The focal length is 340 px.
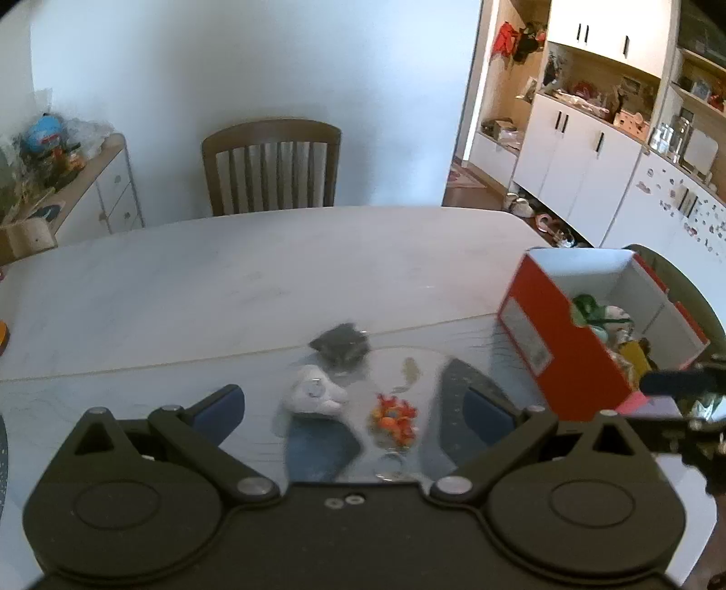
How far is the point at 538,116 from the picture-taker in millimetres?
1965

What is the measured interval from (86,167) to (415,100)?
1166 mm

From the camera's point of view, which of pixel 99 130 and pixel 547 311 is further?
pixel 99 130

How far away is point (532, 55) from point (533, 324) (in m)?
3.079

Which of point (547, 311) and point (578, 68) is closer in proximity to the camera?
point (547, 311)

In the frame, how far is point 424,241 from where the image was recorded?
21.65 inches

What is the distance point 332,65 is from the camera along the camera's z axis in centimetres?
93.3

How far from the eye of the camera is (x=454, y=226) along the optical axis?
599 millimetres

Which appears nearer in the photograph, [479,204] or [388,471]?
[388,471]

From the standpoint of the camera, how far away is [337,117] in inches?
42.65

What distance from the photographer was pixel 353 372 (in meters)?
0.356

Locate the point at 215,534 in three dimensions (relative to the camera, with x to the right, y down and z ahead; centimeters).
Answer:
(-2.4, 3.7, 4.4)

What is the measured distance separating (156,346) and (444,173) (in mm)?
1369

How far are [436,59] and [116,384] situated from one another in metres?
1.358

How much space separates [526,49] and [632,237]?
1.935 meters

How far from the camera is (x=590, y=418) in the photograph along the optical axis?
275mm

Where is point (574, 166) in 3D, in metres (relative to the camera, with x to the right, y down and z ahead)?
(1.477, -0.983, 1.813)

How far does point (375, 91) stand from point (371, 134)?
174 millimetres

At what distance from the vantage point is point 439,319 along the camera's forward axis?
42.3 cm

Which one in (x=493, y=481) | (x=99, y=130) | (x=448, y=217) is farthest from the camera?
(x=99, y=130)

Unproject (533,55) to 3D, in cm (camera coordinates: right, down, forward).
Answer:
(152.9, -221.8, 200.5)

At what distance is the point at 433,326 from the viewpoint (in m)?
0.414

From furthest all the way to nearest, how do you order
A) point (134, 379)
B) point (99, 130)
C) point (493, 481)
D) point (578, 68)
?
point (578, 68) → point (99, 130) → point (134, 379) → point (493, 481)
